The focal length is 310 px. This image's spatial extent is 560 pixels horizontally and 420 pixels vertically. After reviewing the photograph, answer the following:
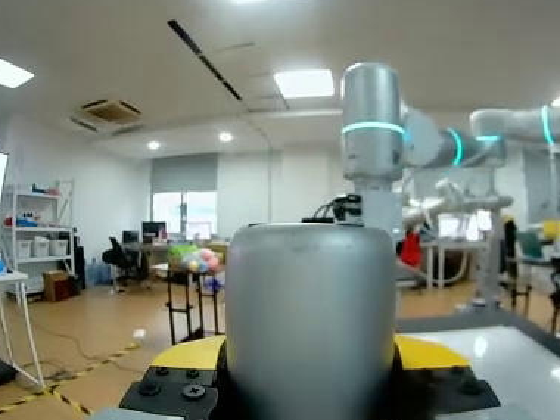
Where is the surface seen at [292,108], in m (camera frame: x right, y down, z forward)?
(0.150, -1.357, 4.021)

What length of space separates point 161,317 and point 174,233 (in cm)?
233.8

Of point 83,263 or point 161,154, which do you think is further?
point 161,154

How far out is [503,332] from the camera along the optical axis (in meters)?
0.562

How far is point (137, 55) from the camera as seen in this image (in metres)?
2.503

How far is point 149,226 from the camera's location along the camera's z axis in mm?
5481

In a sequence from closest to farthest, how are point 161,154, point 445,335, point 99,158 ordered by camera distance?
point 445,335 → point 99,158 → point 161,154

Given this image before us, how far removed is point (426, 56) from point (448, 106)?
1.334 metres

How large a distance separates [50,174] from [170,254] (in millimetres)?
3283

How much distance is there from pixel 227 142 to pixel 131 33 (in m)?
2.972

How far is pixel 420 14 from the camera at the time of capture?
1912 mm

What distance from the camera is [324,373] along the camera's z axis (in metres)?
0.069

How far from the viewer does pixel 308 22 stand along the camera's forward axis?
86.45 inches

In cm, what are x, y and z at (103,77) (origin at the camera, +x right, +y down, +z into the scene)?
(-195.6, -140.9, 279.0)

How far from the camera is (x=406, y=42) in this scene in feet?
7.665

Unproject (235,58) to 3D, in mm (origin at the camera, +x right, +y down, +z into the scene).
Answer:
(-463, -1453, 2744)

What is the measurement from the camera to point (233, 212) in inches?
204.63

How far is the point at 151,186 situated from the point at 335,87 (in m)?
3.956

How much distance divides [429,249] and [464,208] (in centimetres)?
311.0

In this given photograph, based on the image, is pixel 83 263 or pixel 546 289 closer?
pixel 546 289

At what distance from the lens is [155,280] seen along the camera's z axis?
504.0 cm

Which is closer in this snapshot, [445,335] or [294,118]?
[445,335]

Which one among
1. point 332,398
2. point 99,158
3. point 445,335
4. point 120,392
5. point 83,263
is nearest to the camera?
point 332,398
